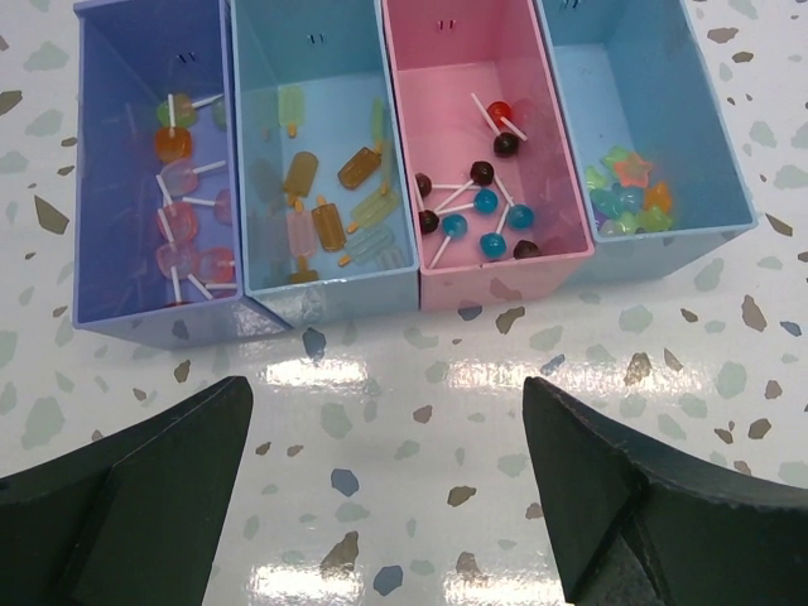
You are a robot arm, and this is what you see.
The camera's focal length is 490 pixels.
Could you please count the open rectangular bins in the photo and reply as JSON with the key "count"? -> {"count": 4}
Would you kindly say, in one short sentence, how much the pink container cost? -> I'm sorry, but I can't tell its price from the photo.
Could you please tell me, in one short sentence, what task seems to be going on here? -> Small candy-like pieces seem to be getting sorted by type into separate containers.
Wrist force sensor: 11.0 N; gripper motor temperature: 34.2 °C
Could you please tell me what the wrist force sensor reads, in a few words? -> It reads 11.0 N.
Would moving the gripper 3.9 inches in its pointing direction leave it still before the four-compartment tray at column 505, row 270? (yes/no) -> No
Sideways adjustment for the four-compartment tray at column 505, row 270 (inches)? No need to be exact. -> Right 2 inches
